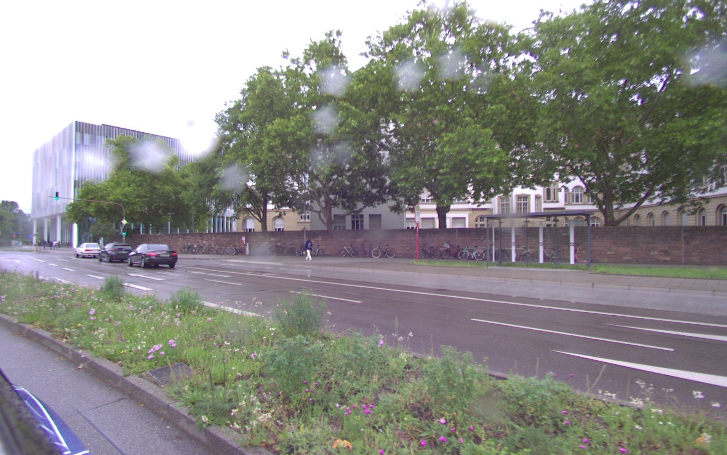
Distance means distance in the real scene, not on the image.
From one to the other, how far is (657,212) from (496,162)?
4274cm

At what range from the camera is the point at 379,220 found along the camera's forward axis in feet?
140

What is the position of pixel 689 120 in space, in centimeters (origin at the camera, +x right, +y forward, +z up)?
(1615, 1945, 517)

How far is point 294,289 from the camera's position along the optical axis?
12.3m

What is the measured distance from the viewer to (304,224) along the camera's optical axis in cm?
5745

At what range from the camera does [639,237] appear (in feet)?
78.5

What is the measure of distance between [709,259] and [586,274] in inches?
523

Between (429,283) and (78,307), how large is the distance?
36.8ft

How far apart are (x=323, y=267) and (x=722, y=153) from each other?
19672 mm

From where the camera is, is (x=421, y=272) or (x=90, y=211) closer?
(x=421, y=272)

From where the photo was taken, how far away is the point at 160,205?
55097 mm

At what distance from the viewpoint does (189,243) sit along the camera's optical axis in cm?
4294

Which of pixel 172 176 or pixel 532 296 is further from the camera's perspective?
pixel 172 176

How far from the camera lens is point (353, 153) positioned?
23459 millimetres

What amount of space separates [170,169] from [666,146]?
51420 millimetres

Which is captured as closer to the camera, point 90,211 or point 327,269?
point 327,269

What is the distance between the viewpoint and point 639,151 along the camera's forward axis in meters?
21.2

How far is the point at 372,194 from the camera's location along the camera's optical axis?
36.2 metres

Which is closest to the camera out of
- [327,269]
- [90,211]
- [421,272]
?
[421,272]

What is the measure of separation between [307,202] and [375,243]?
11.3 metres

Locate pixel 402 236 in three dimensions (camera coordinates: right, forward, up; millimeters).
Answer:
(2966, 29437, -631)

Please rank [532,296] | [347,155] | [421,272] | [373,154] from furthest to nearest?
[373,154] → [347,155] → [421,272] → [532,296]

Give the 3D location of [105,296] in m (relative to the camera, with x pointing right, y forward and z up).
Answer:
(-5.62, 8.28, -1.45)
